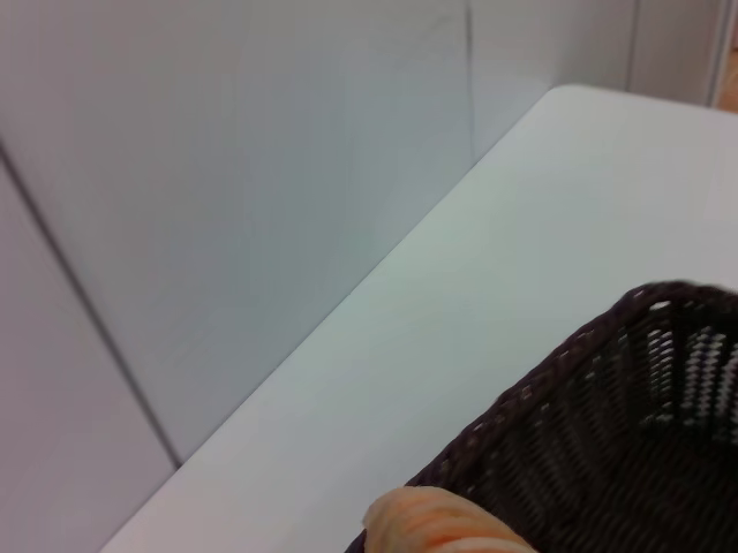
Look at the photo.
**Who's farther from the camera here, the spot at pixel <348, 325> or the spot at pixel <558, 516>?**
The spot at pixel <348, 325> is further away.

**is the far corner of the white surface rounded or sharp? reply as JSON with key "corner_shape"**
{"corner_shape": "rounded"}

**Which has the lower depth value, the spot at pixel <121, 180> or the spot at pixel <592, 130>?**
That would be the spot at pixel <121, 180>.

**please estimate depth for the grey panelled wall near <232, 207>
Roughly is fine.**
439 mm, roughly.

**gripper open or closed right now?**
Can't tell, as too little of the gripper is in view.

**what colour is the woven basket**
very dark brown, nearly black

